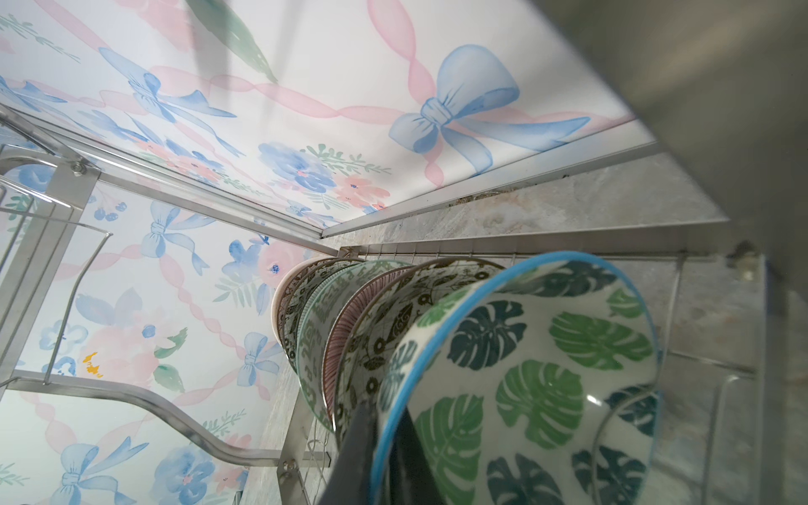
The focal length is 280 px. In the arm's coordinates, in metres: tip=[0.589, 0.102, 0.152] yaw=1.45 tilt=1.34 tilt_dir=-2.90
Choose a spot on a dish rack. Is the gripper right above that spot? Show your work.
Dish rack: pixel (46, 230)
Spot straight below the gripper: (585, 442)
Offset right in the picture ≈ -0.231 m
Offset up in the picture ≈ 0.154 m
Picture right, in the arm's axes = (cos(yaw), sin(yaw)) = (cos(1.45), sin(1.45)) = (0.121, 0.993)
Picture up, in the arm's axes = (-sin(yaw), cos(yaw)) = (-0.993, 0.121)
Move = offset right × picture right + offset up × picture up = -0.231 × (0.121, 0.993) + 0.154 × (-0.993, 0.121) = (-0.181, -0.211) m
New position = tip + move = (0.589, 0.102) + (-0.181, -0.211) = (0.408, -0.109) m
Length of the move = √((-0.181)² + (-0.211)²) = 0.278 m
Lined up (within 0.02 m)? 0.278 ≥ 0.02, so no
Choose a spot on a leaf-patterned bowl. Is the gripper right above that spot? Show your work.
Leaf-patterned bowl: pixel (338, 288)
Spot straight below the gripper: (585, 442)
Offset right in the picture ≈ -0.060 m
Offset up in the picture ≈ 0.079 m
Picture right, in the arm's axes = (cos(yaw), sin(yaw)) = (cos(1.45), sin(1.45)) = (0.121, 0.993)
Picture up, in the arm's axes = (-sin(yaw), cos(yaw)) = (-0.993, 0.121)
Move = offset right × picture right + offset up × picture up = -0.060 × (0.121, 0.993) + 0.079 × (-0.993, 0.121) = (-0.086, -0.050) m
New position = tip + move = (0.589, 0.102) + (-0.086, -0.050) = (0.503, 0.052) m
Length of the move = √((-0.086)² + (-0.050)²) = 0.099 m
Lined up (within 0.02 m)? 0.099 ≥ 0.02, so no
